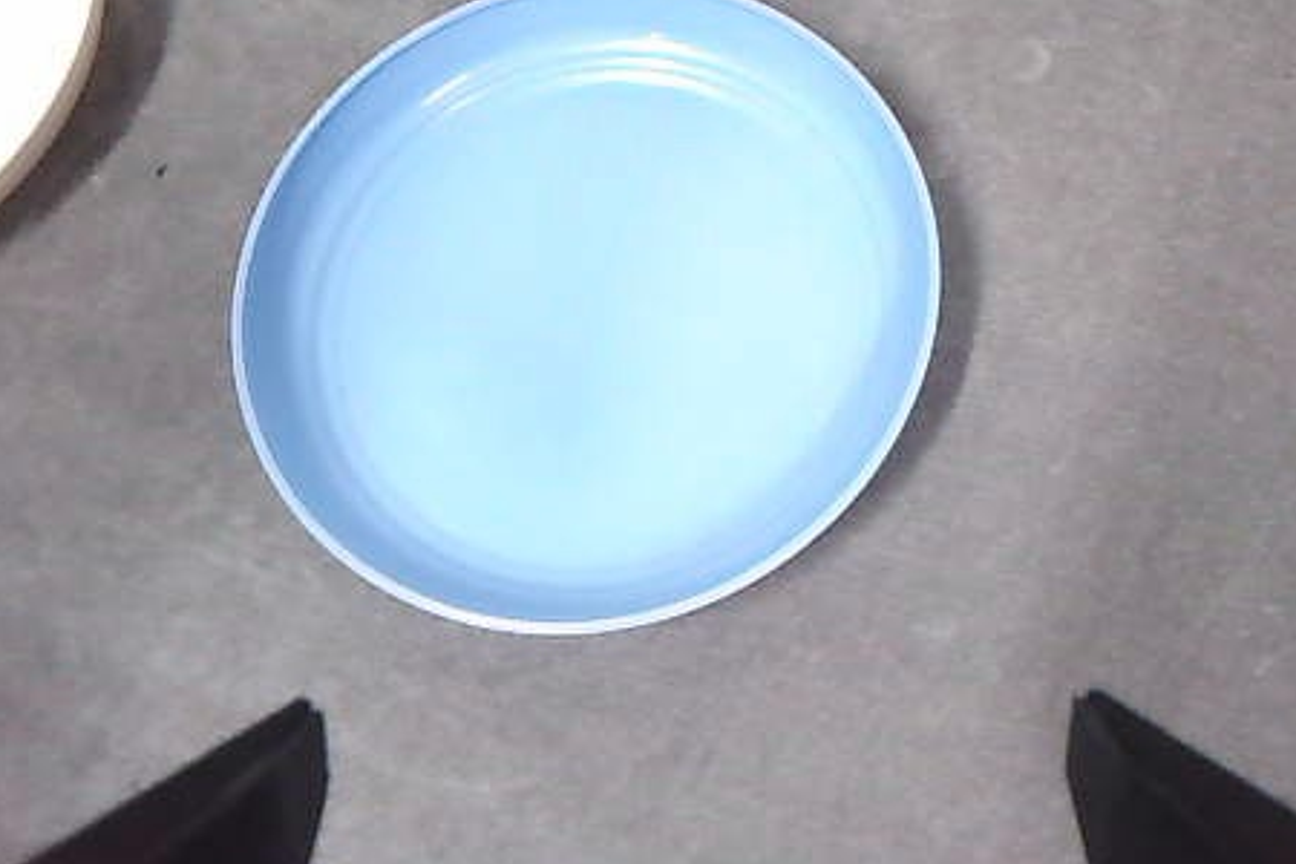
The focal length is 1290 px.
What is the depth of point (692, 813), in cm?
33.7
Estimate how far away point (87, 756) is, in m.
0.362
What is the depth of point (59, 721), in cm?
36.6
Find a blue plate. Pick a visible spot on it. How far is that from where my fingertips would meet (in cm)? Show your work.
Where the fingertips would meet: at (707, 739), depth: about 12.3 cm
Blue plate: at (588, 295), depth: about 38.1 cm
Forward = object depth - fingertip depth = 38.1 - 12.3 = 25.8 cm
Right of the fingertips: about -3.3 cm
Down from the fingertips: about -6.9 cm
Straight-line distance = sqrt(forward^2 + right^2 + down^2) = sqrt(25.8^2 + (-3.3)^2 + (-6.9)^2) = 26.9 cm
